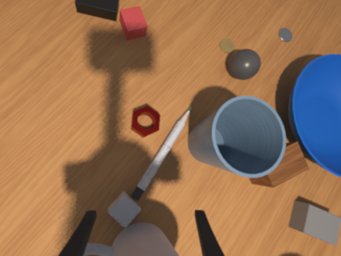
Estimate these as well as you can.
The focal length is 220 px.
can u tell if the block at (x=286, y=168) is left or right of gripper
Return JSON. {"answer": "right"}
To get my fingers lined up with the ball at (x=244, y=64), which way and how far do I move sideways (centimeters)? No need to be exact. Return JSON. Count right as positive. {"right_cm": 11}
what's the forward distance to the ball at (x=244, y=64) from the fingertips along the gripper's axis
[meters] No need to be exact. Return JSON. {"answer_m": 0.17}
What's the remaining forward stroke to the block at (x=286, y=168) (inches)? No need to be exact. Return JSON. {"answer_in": 4}
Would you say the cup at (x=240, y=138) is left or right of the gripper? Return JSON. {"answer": "right"}
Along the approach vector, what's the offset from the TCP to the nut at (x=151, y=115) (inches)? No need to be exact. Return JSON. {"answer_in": 5}
